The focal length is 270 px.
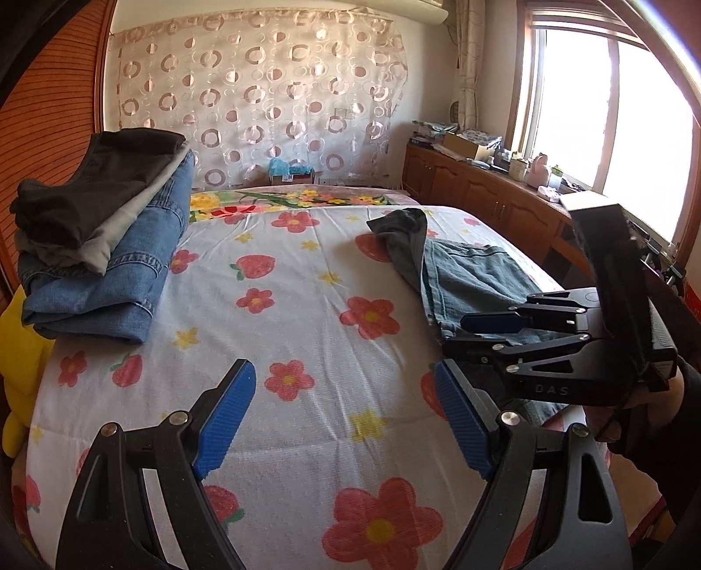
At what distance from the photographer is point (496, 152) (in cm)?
150.2

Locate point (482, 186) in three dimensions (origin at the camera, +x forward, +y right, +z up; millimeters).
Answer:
(1420, 849, 676)

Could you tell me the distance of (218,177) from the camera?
1682 millimetres

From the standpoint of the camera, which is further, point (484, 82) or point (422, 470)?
point (484, 82)

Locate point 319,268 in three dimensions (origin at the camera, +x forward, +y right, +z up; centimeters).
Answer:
(29.0, -2.6, 2.9)

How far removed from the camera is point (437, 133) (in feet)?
5.483

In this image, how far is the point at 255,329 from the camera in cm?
21.4

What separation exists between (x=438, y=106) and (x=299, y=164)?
4.208 feet

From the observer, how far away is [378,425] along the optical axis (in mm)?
160

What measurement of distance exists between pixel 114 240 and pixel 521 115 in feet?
7.187

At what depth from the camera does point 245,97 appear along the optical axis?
139.1 centimetres

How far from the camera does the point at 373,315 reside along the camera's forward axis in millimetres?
241

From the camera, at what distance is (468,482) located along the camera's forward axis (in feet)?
0.420

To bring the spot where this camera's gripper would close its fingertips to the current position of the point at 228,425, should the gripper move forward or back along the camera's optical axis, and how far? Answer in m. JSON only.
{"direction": "back", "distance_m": 0.047}

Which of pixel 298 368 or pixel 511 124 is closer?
pixel 298 368

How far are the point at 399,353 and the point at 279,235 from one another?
8.70 inches

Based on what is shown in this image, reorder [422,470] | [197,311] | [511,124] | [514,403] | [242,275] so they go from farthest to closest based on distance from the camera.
[511,124], [242,275], [197,311], [514,403], [422,470]

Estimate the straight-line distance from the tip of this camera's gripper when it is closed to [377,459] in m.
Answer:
0.067

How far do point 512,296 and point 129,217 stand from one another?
0.405 m

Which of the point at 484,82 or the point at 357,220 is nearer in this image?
the point at 357,220

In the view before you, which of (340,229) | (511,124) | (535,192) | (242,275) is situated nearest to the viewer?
(242,275)

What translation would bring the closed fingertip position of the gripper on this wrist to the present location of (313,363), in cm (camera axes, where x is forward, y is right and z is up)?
(6.5, -2.2, -1.4)

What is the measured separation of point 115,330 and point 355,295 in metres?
0.219

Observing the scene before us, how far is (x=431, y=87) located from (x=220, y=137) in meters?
1.693

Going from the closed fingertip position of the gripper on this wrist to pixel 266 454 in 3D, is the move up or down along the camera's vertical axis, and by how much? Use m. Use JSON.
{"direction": "down", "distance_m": 0.059}

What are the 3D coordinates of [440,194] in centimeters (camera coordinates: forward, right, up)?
(178.2, 69.4, 73.0)

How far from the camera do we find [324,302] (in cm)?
24.9
